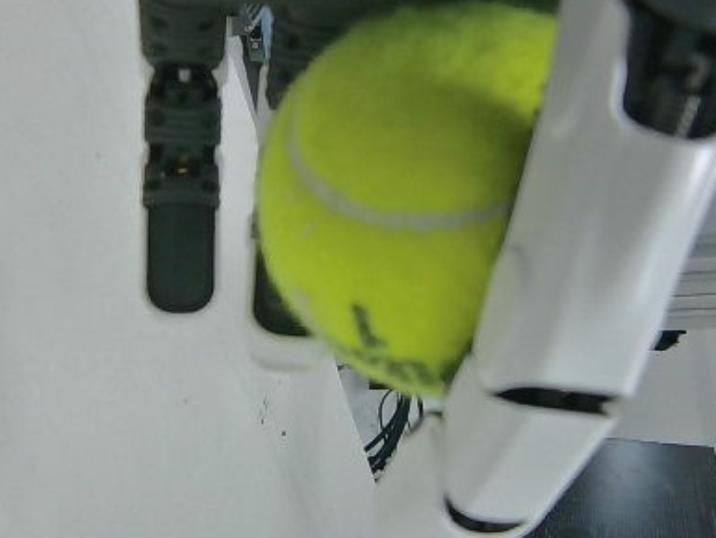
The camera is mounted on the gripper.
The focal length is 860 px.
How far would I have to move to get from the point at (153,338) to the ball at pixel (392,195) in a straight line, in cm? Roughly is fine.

Going straight from the point at (153,338) to the ball at pixel (392,195) covers 38 cm.

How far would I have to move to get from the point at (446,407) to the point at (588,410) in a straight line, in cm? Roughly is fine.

Going straight from the point at (446,407) to the point at (588,410) covers 2 cm.

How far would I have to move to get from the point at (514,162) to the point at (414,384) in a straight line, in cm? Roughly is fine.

Going straight from the point at (514,162) to the point at (414,384) covers 3 cm.

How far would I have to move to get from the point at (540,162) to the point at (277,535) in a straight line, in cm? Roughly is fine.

Going straight from the point at (540,162) to the point at (277,535) covers 56 cm.

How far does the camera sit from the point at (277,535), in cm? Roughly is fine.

Looking through the camera, the point at (277,535) is about 60 cm away.

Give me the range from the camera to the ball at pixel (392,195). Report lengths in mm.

The ball at pixel (392,195) sits 102 mm from the camera.

